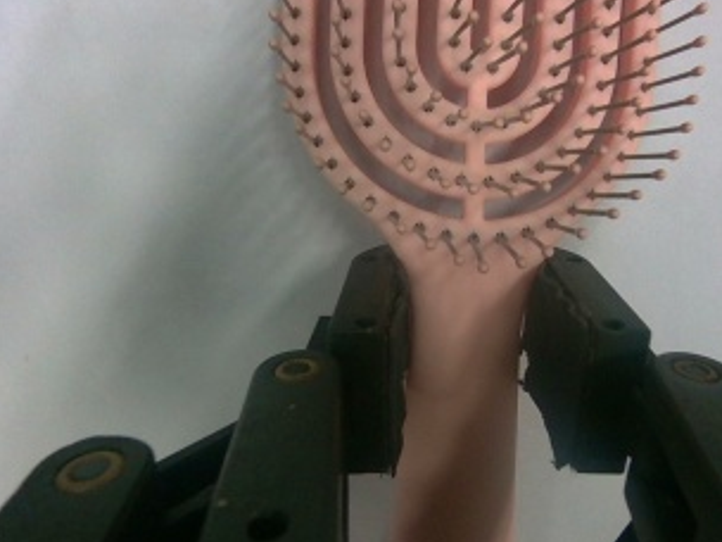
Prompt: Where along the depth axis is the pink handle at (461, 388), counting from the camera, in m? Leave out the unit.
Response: 0.087

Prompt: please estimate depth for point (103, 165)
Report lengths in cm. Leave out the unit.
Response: 11.4

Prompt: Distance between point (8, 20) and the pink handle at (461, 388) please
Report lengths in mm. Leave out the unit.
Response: 113

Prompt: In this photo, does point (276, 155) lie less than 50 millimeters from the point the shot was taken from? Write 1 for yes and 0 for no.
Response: 0

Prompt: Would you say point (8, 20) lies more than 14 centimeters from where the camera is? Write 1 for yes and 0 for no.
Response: 0

